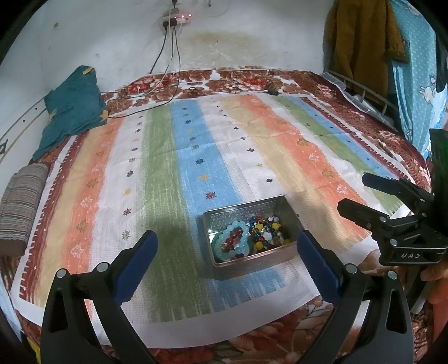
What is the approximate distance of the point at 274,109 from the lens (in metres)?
0.690

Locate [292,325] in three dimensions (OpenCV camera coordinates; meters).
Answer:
(0.094, 0.201, 0.173)

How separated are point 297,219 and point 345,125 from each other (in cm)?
74.9

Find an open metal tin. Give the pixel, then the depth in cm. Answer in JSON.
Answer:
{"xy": [290, 211], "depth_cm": 27.5}

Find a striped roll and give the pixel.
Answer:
[21,201]

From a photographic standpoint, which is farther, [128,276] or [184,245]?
[184,245]

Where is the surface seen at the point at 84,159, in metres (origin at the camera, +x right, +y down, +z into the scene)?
(-0.495, -0.087, 0.438)

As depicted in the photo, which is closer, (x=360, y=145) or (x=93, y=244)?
(x=93, y=244)

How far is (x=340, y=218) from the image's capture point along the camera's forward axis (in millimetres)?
324

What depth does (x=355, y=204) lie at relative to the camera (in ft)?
0.398

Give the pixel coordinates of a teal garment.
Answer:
(75, 106)

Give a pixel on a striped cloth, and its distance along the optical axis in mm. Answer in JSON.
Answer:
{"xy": [196, 157], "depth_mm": 454}

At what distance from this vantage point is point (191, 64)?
87.7 cm

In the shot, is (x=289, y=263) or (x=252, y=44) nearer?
(x=289, y=263)

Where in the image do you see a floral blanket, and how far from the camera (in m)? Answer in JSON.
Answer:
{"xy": [240, 81], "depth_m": 0.885}

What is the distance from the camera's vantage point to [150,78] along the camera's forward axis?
84.5 centimetres

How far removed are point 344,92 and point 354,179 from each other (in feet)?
3.282

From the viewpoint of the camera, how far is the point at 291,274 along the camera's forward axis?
240 millimetres

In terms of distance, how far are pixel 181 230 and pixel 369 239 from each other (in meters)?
0.409

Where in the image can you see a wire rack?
[365, 91]

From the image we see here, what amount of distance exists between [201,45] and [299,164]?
0.953 meters

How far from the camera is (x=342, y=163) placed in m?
0.462

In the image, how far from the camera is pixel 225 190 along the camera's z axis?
379 millimetres
